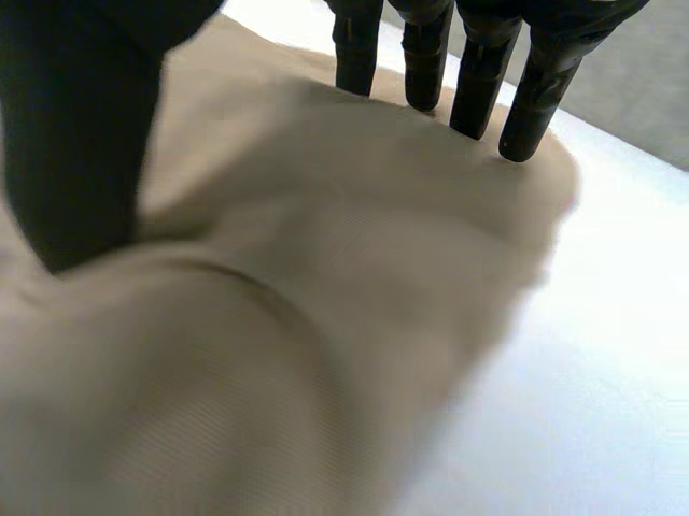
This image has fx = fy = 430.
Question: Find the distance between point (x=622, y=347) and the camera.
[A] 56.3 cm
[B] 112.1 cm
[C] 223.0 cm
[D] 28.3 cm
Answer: D

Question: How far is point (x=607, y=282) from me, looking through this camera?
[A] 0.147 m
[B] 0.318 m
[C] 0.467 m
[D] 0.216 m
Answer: B

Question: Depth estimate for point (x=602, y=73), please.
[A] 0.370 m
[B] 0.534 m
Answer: B

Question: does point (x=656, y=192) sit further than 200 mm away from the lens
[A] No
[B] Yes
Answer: B

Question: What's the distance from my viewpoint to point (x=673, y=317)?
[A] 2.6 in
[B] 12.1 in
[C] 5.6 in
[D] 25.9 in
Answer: B

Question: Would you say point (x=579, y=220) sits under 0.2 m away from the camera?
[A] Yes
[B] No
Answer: B

